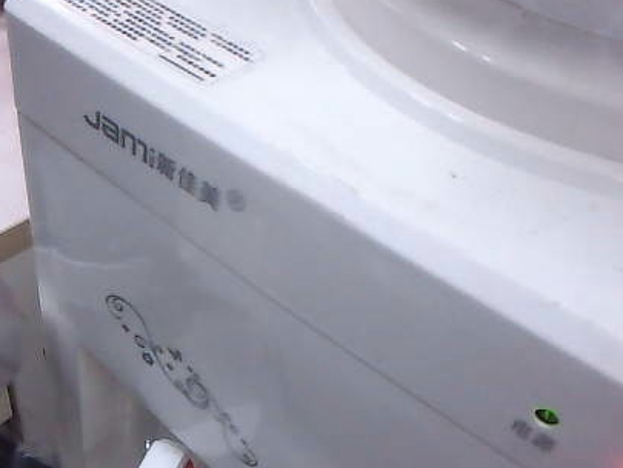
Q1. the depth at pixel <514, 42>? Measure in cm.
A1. 21.1

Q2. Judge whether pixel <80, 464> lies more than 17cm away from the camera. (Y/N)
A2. Y

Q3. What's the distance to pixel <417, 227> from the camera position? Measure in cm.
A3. 17.5

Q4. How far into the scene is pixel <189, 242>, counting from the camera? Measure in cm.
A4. 22.0

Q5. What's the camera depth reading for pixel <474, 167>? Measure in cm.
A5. 19.4

